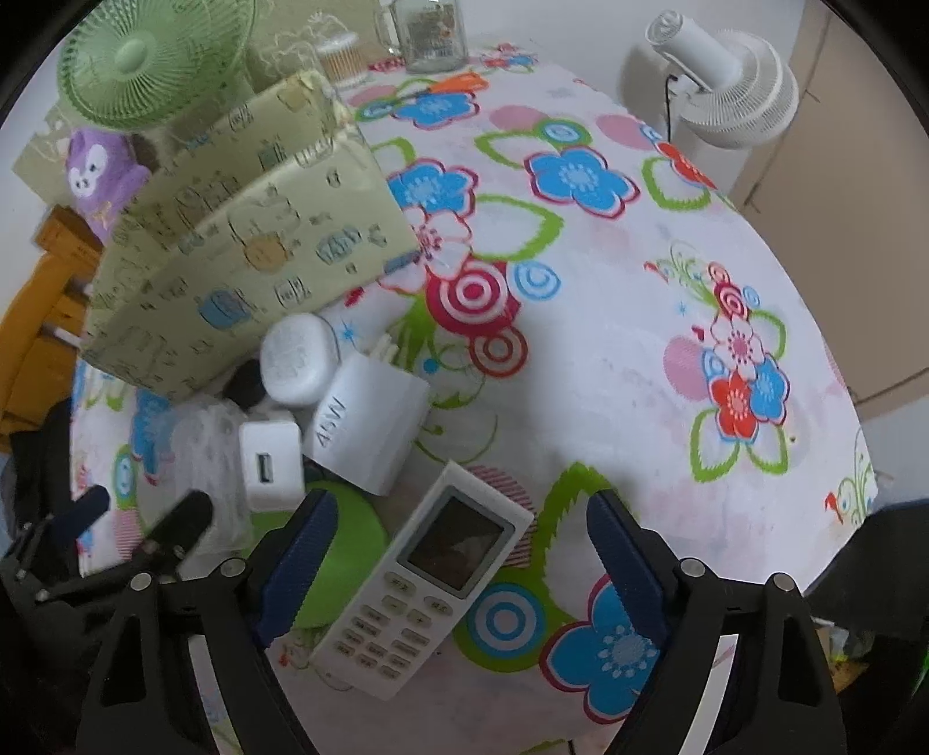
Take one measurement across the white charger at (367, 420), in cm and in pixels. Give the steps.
Real size: about 5.4 cm
Edge pixels: (339, 475), (395, 367)
Size in pixels = sqrt((395 - 339)^2 + (475 - 367)^2) = 122 px
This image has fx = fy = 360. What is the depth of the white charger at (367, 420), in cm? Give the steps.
Distance from the camera = focal length * real size / size in pixels = 360 * 5.4 / 122 = 15.9 cm
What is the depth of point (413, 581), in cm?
13.1
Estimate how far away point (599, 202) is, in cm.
20.2
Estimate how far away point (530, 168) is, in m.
0.217
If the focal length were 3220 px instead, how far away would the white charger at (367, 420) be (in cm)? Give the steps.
Distance from the camera = focal length * real size / size in pixels = 3220 * 5.4 / 122 = 142.5 cm
